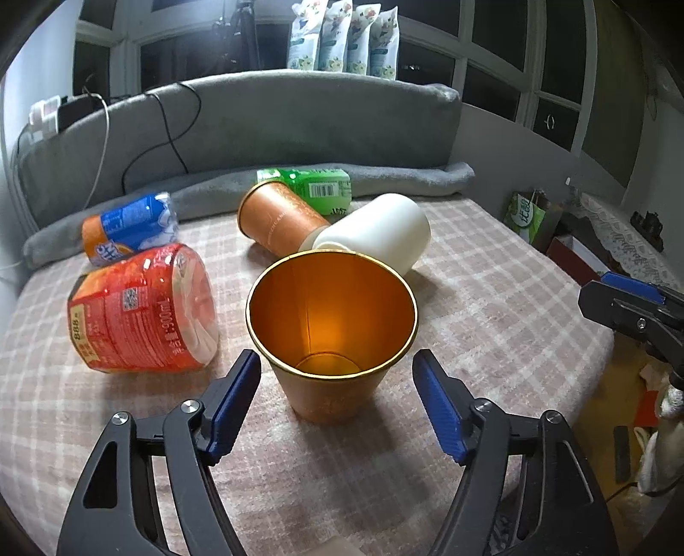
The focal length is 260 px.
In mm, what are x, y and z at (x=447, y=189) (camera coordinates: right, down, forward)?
(194, -167, 413)

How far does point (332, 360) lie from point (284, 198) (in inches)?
6.15

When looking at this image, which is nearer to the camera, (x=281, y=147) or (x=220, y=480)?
(x=220, y=480)

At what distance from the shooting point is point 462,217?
37.6 centimetres

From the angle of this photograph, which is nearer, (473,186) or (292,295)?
(292,295)

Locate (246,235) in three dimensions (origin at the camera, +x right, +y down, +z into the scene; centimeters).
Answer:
(-9.6, -5.2, 26.5)

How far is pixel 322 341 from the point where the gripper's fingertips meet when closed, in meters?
0.033

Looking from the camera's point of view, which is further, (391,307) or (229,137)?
(229,137)

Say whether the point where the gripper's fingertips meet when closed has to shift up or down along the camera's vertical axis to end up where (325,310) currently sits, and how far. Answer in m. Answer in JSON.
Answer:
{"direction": "up", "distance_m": 0.020}

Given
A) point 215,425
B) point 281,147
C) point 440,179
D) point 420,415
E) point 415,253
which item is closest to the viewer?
point 215,425

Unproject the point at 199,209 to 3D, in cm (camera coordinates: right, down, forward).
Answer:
(-18.7, -10.1, 31.2)

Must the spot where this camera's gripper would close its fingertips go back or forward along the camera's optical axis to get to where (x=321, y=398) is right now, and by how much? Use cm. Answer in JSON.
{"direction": "back", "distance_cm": 3.1}

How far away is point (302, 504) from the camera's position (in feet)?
0.347

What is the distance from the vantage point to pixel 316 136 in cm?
35.6

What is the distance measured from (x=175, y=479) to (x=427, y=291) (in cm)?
23.9

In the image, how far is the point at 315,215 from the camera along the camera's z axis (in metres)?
0.232

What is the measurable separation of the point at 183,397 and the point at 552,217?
2.903 feet

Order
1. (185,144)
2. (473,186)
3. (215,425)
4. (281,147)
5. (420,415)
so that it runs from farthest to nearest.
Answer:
(473,186)
(281,147)
(185,144)
(420,415)
(215,425)

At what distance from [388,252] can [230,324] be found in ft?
0.445

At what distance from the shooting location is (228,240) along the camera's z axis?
28.9 cm

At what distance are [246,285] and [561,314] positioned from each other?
0.347m

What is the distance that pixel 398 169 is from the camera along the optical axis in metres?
0.382

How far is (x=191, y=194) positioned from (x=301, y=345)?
275 millimetres

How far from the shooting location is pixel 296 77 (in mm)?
285

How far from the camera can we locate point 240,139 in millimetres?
320

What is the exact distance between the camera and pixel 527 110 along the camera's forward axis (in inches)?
45.71

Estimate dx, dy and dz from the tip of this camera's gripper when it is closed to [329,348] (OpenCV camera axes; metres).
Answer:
(-0.005, 0.006, 0.036)
